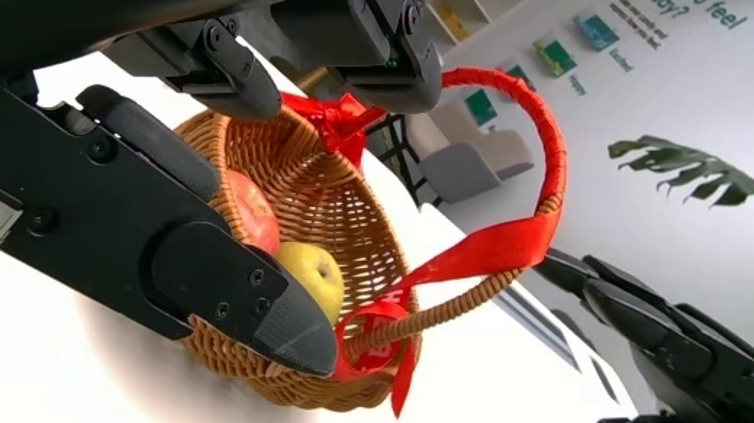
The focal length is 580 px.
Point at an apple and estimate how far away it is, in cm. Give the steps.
Pixel: (312, 265)
Endpoints: (292, 242), (341, 301)
Apparent size = √((341 - 292)² + (301 - 242)²) = 77 px
Physical size ≈ 4.3 cm
Depth = focal length · physical size / apparent size = 580 · 4.3 / 77 = 32.4 cm
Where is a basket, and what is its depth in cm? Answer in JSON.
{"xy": [325, 206], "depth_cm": 39.7}
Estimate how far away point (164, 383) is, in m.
0.30
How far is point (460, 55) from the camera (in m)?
3.91
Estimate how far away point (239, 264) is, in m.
0.10
